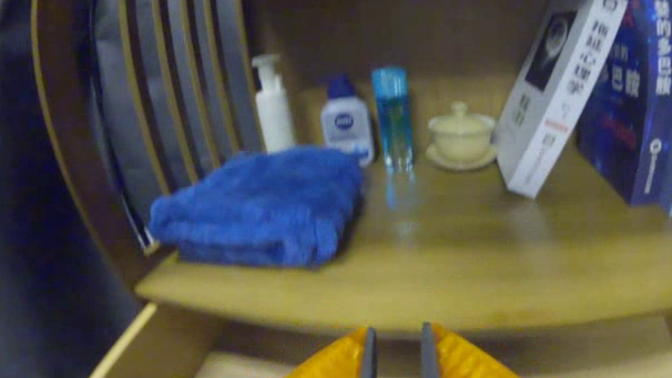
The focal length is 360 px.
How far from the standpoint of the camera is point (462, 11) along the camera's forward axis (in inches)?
15.86

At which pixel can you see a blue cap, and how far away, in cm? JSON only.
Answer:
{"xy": [338, 88], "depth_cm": 44.0}

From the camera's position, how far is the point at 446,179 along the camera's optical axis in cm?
40.1

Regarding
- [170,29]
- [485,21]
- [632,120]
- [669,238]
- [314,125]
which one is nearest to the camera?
[669,238]

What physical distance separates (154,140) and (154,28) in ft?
0.444

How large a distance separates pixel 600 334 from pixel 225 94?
0.539 m

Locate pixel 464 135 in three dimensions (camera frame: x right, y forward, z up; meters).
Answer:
(0.138, 0.375, 0.068)

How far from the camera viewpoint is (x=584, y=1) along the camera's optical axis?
23.8 cm

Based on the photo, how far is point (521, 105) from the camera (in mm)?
366

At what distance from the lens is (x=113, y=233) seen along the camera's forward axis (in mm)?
276

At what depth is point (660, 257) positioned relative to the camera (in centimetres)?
19.4

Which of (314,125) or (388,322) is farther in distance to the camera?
(314,125)

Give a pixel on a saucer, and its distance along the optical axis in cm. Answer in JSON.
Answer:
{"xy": [459, 165], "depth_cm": 39.5}

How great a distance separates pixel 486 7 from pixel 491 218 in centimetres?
32.3

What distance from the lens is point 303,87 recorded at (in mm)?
519

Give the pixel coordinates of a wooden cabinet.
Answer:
(59, 110)

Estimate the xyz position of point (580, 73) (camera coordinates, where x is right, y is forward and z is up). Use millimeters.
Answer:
(213, 255, 122)

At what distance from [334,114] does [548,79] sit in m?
0.258

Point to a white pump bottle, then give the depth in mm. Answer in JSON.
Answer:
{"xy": [272, 102], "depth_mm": 458}

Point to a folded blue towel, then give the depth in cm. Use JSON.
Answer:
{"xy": [258, 208], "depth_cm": 28.1}

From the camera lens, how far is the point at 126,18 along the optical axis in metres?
0.269

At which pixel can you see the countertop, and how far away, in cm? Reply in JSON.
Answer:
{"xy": [481, 265], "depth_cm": 25.0}

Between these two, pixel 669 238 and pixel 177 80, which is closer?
pixel 669 238
